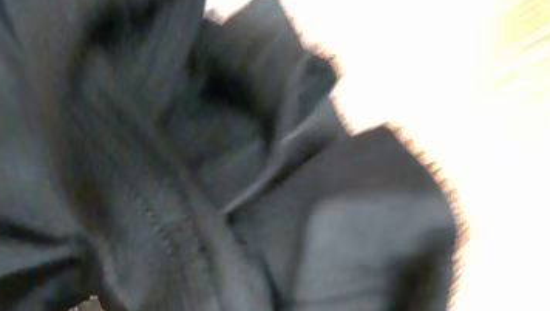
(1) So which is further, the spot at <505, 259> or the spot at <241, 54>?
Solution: The spot at <505, 259> is further away.
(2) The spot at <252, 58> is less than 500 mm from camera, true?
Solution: yes
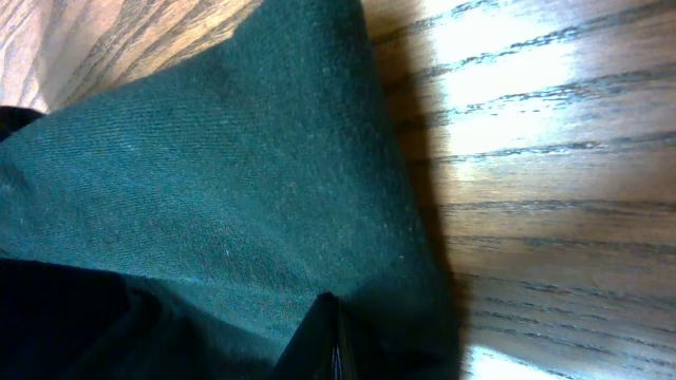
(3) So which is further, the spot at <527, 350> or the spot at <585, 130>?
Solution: The spot at <527, 350> is further away.
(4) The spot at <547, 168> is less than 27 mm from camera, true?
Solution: no
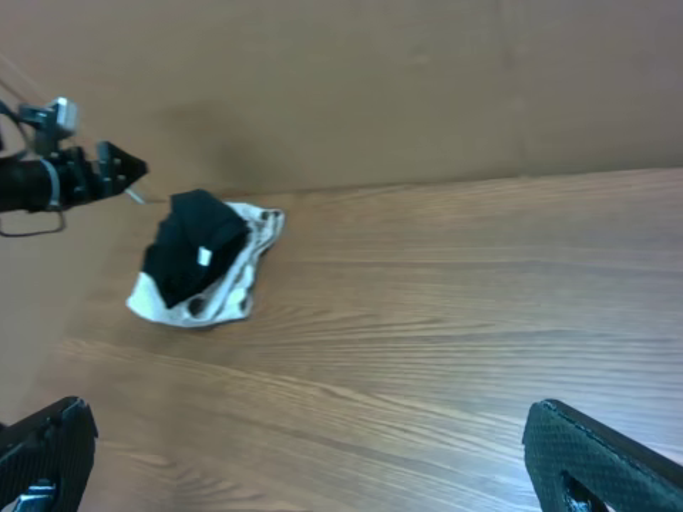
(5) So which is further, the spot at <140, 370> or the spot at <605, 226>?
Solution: The spot at <140, 370> is further away.
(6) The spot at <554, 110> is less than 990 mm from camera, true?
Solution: yes
